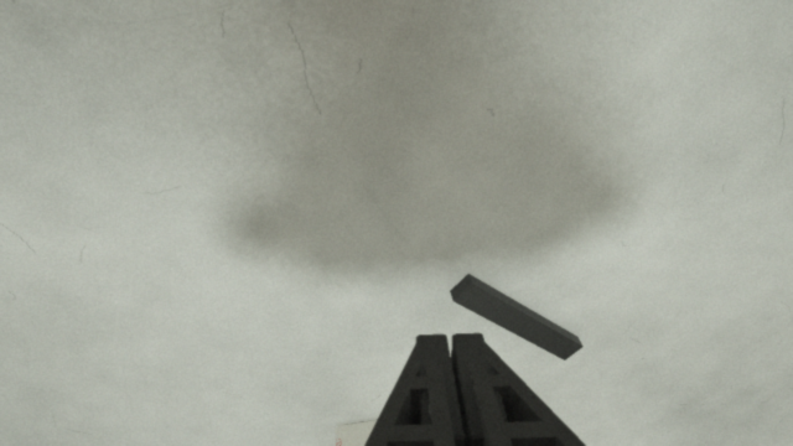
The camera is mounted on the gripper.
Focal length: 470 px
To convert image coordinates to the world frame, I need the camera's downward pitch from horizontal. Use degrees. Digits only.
54

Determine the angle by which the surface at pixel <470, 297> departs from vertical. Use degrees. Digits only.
90

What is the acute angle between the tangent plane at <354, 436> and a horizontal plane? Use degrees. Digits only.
90

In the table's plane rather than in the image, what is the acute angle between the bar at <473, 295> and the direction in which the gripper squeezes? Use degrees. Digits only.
41

